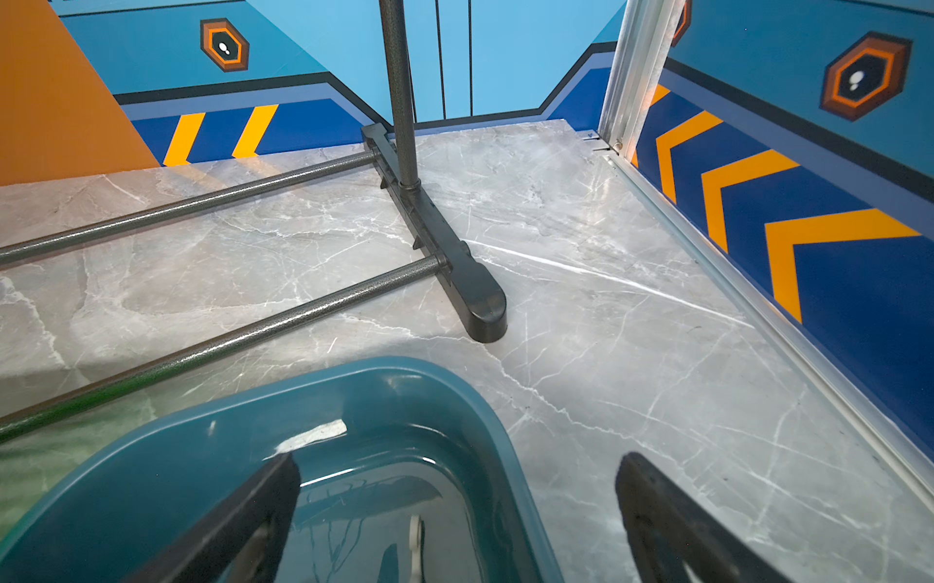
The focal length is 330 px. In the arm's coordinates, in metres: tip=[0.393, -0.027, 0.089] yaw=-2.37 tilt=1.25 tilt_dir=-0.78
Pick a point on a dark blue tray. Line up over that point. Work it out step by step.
Dark blue tray: pixel (420, 456)
Going straight down, the gripper lands at: (467, 527)
Gap right in the image ≈ -0.024 m
Gap up in the image ≈ 0.027 m
Image right, in the arm's axes = (cos(yaw), sin(yaw)) = (cos(-2.37), sin(-2.37)) = (-0.717, -0.697)
Image up, in the arm's axes = (-sin(yaw), cos(yaw)) = (0.697, -0.717)
Move = gap right × image right + gap up × image up = -0.024 × (-0.717, -0.697) + 0.027 × (0.697, -0.717) = (0.036, -0.003) m
New position = tip + move = (0.393, -0.027) + (0.036, -0.003) = (0.429, -0.030) m
Distance to move = √(0.036² + (-0.003)²) = 0.036 m
Lined up before moving (within 0.02 m)? 0.036 ≥ 0.02, so no
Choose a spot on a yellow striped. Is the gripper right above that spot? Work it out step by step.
Yellow striped: pixel (260, 116)
Going straight down, the gripper lands at: (467, 527)
Gap right in the image ≈ -0.241 m
Gap up in the image ≈ 0.376 m
Image right, in the arm's axes = (cos(yaw), sin(yaw)) = (cos(-2.37), sin(-2.37)) = (-0.717, -0.697)
Image up, in the arm's axes = (-sin(yaw), cos(yaw)) = (0.697, -0.717)
Move = gap right × image right + gap up × image up = -0.241 × (-0.717, -0.697) + 0.376 × (0.697, -0.717) = (0.435, -0.102) m
New position = tip + move = (0.393, -0.027) + (0.435, -0.102) = (0.828, -0.129) m
Distance to move = √(0.435² + (-0.102)²) = 0.447 m
Lined up (within 0.02 m)? 0.447 ≥ 0.02, so no
